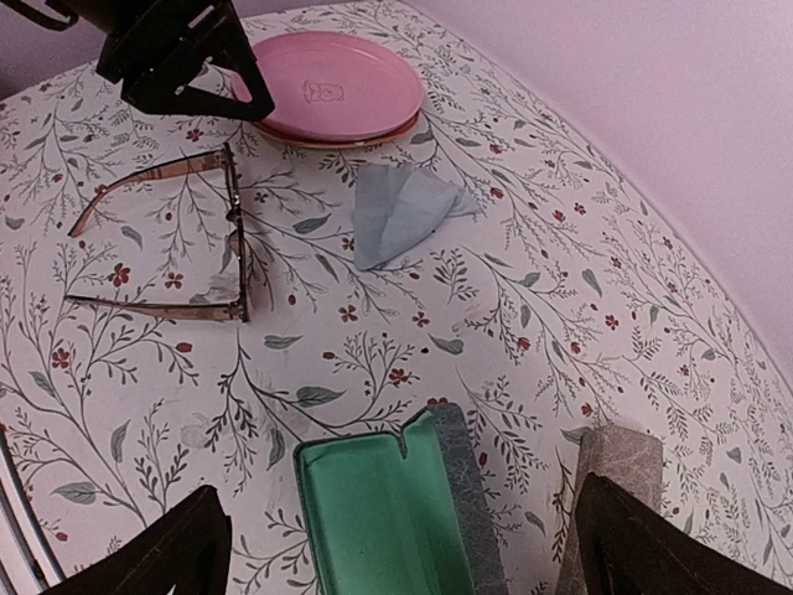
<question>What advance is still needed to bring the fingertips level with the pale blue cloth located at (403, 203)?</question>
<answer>28.5 centimetres</answer>
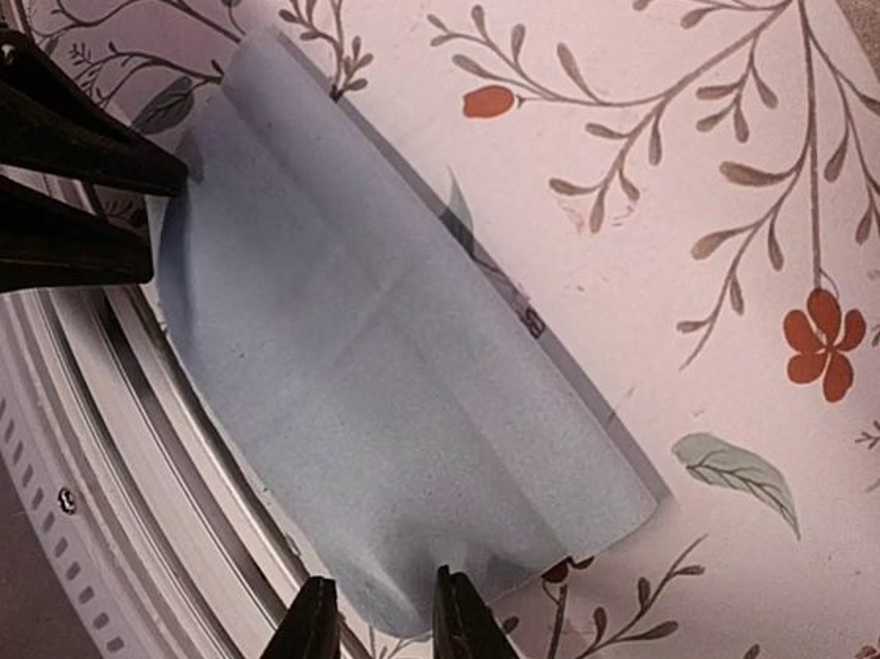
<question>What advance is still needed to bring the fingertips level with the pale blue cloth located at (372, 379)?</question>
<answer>3.3 centimetres</answer>
